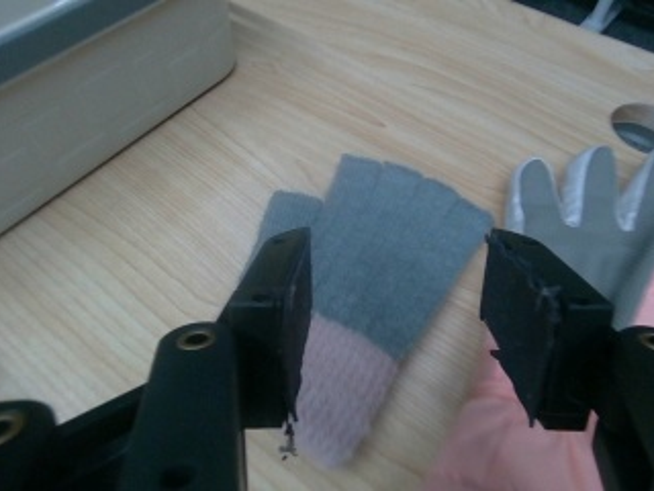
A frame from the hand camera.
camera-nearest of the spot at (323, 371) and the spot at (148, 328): the spot at (323, 371)
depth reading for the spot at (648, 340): 6.6cm
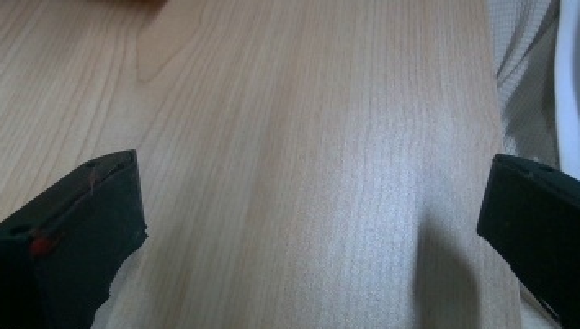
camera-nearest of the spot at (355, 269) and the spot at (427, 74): the spot at (355, 269)
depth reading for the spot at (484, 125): 12.5cm
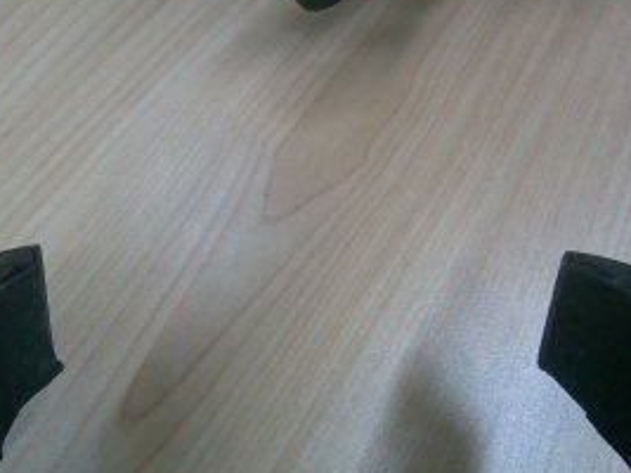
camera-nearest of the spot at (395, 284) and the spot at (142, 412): the spot at (142, 412)
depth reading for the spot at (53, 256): 12.3cm
